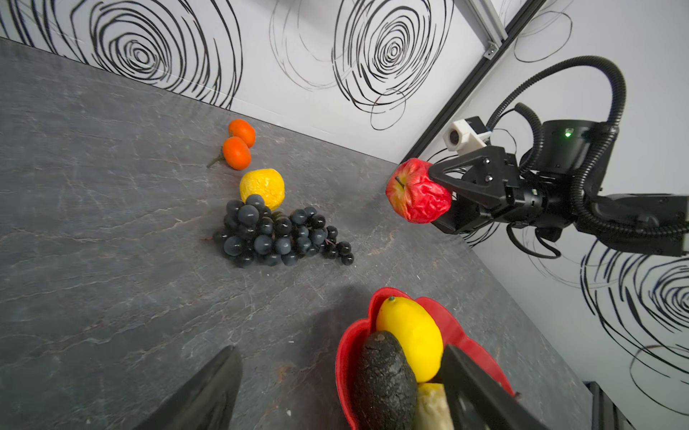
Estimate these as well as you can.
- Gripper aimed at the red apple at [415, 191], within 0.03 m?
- no
